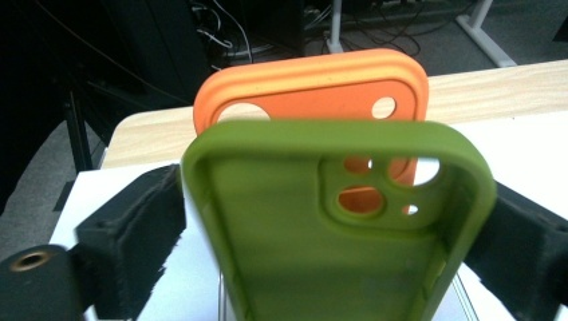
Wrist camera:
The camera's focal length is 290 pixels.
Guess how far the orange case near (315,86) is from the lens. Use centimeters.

8.7 cm

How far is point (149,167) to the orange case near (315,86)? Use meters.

0.228 m

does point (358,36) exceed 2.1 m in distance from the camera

no

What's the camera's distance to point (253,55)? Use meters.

1.554 m

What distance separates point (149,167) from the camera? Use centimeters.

26.9 cm

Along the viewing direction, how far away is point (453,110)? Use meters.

0.306 m

